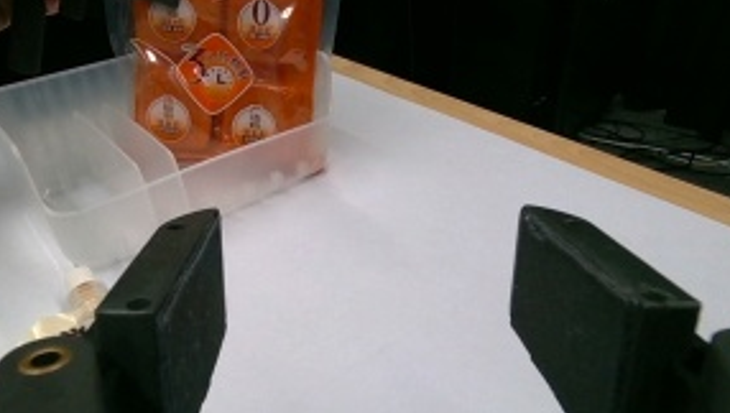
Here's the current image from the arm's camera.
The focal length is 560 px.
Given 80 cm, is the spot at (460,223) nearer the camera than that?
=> Yes
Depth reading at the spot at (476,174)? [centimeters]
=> About 45.4 cm
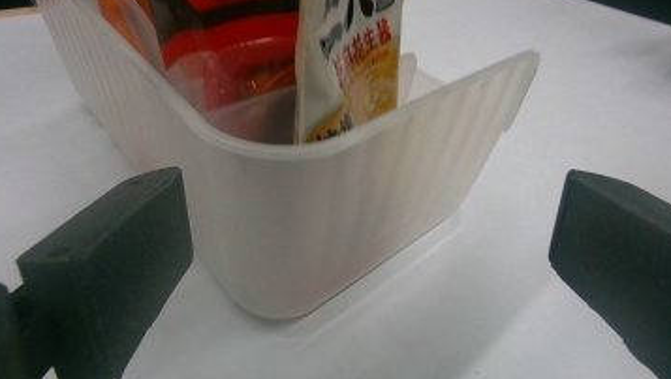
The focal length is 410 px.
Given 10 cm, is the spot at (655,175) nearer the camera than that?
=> No
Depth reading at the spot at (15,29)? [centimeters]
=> About 32.6 cm
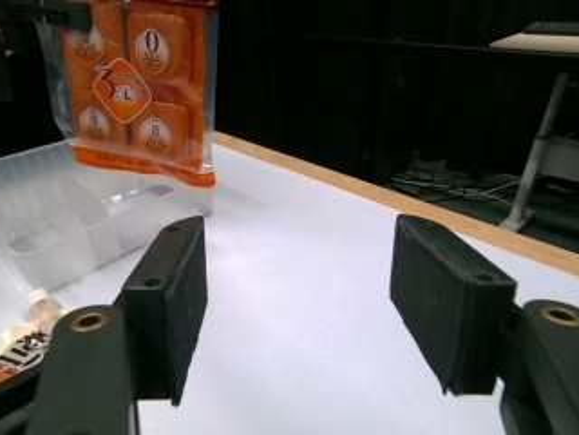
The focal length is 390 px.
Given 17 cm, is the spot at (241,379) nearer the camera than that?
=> No
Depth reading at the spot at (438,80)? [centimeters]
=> About 201.1 cm
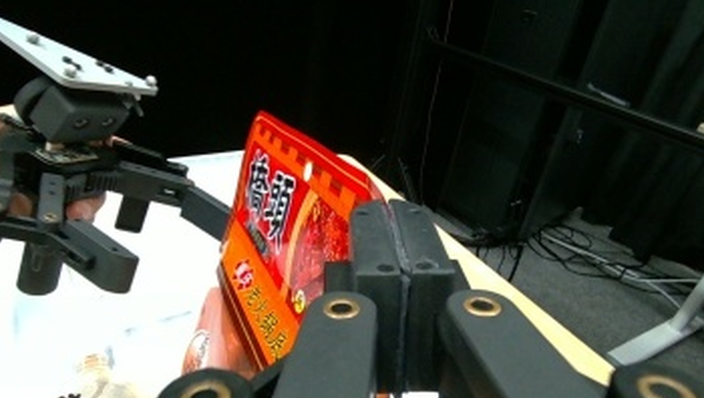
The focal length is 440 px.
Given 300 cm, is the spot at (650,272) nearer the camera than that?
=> Yes
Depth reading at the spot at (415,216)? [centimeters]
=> About 10.8 cm
